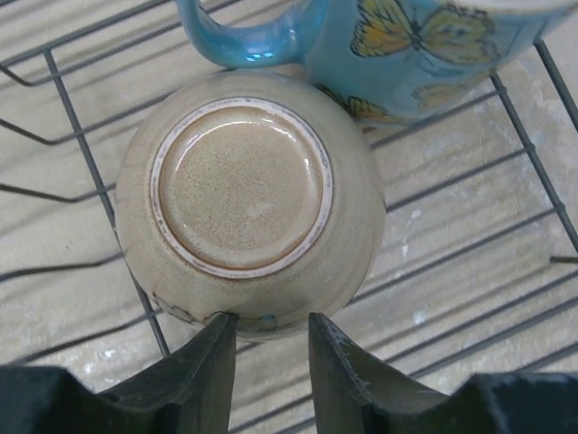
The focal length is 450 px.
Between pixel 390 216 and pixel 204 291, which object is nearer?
pixel 204 291

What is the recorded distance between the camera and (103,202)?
22.1cm

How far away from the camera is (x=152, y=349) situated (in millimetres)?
219

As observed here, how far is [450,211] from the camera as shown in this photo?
0.23 m

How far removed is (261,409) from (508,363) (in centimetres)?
12.5

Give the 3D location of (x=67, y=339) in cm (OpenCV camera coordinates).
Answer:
(-11.0, 6.1, 21.9)

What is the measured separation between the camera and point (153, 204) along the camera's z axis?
0.463 feet

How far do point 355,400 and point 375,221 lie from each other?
3.53 inches

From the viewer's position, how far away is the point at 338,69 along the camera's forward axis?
6.41 inches

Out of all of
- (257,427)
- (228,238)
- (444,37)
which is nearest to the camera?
(444,37)

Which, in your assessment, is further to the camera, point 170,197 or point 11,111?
point 11,111

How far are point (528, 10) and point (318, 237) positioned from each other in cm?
8.1

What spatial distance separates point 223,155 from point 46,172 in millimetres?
131

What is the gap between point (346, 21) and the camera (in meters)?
0.13

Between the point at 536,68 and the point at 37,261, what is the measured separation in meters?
0.28

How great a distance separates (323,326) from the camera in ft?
0.41

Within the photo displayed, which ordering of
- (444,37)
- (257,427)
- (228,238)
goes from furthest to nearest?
(257,427) → (228,238) → (444,37)

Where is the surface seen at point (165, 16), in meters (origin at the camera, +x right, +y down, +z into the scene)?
(-0.066, -0.107, 0.235)

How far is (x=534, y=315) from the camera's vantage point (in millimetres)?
227

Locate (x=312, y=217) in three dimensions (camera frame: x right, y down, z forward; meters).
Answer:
(0.007, 0.000, 0.141)

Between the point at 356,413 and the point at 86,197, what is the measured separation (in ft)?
0.65

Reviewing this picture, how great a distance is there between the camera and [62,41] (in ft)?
0.76

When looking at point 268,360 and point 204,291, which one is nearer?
point 204,291
